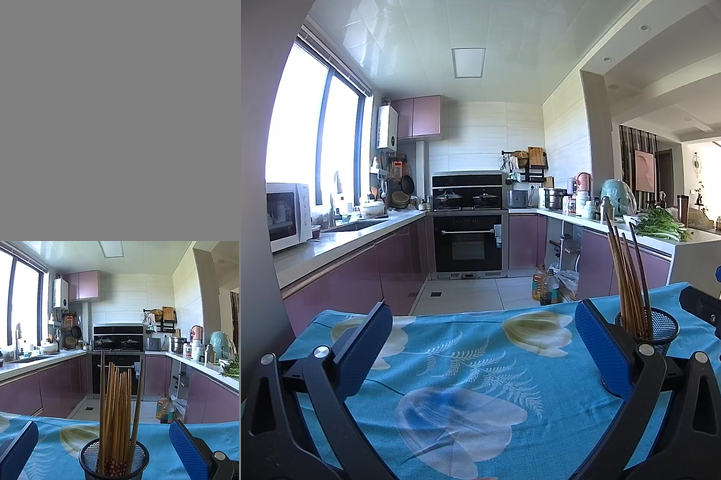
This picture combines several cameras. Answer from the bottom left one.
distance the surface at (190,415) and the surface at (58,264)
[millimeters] It's about 2847mm.
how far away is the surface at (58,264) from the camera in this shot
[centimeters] Depth: 225.9cm.
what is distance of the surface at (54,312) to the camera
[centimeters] 249.3cm, roughly.
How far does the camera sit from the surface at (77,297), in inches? It's 107.9in away.
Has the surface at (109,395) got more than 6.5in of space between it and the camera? yes
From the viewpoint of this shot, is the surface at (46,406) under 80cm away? no
